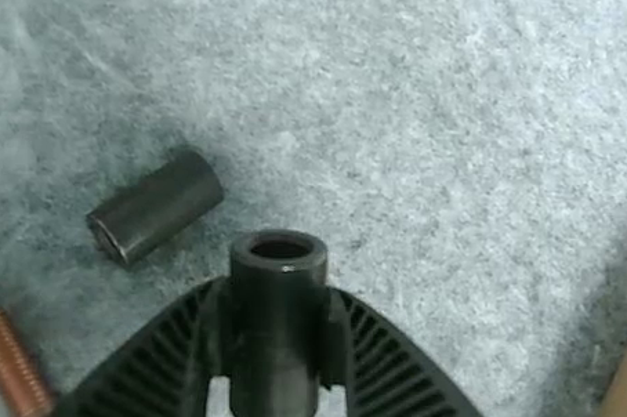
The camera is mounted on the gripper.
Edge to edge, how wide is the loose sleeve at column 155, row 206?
0.017 m.
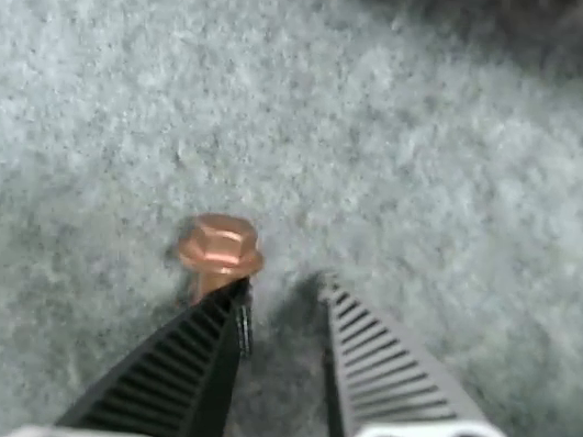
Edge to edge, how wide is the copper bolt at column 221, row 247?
0.018 m.
